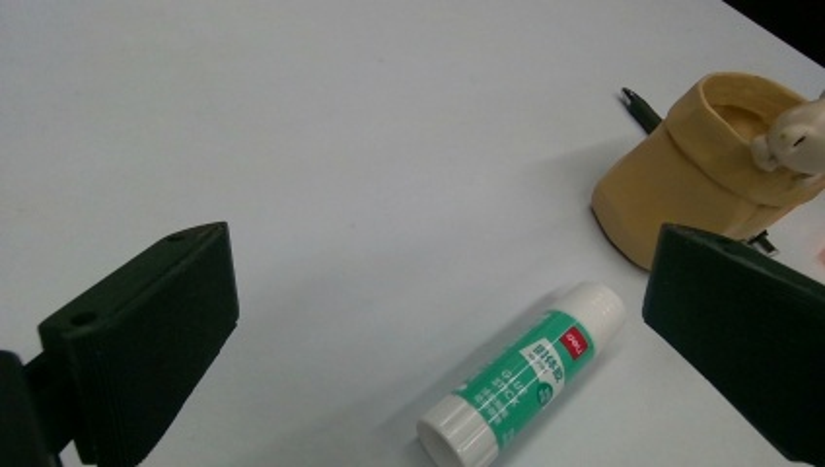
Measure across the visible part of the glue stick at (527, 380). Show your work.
Actual size ≈ 2.3 cm
Edges: (503, 352), (547, 403)
Size in pixels = √((547 − 503)² + (403 − 352)²) = 67 px
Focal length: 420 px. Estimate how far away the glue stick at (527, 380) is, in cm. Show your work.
Distance from the camera = focal length × actual size / size in pixels = 420 × 2.3 / 67 = 14.4 cm
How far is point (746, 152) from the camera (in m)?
0.166
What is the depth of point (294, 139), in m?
0.225
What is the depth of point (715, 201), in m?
0.180
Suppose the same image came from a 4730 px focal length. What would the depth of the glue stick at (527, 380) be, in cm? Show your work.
Distance from the camera = focal length × actual size / size in pixels = 4730 × 2.3 / 67 = 162.4 cm
